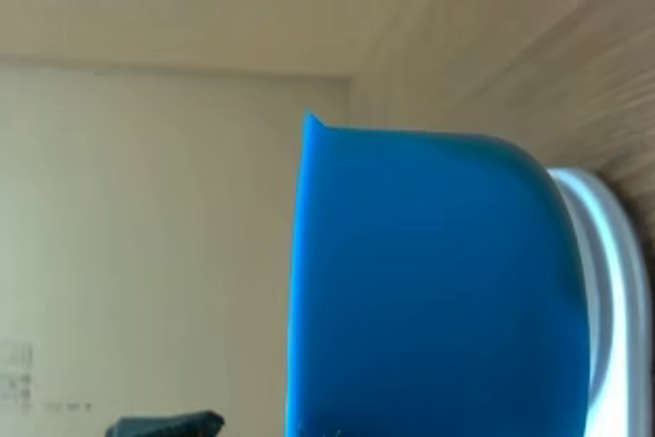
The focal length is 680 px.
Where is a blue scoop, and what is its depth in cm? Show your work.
Location: (437, 278)
Edge pixels: (291, 332), (589, 343)
Apparent size = sqrt((589 - 291)^2 + (343 - 332)^2) = 298 px
Real size: about 4.7 cm
Distance from the camera = focal length * real size / apparent size = 680 * 4.7 / 298 = 10.7 cm
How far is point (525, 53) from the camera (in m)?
0.476
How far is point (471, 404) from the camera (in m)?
0.101
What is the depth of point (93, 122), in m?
1.092
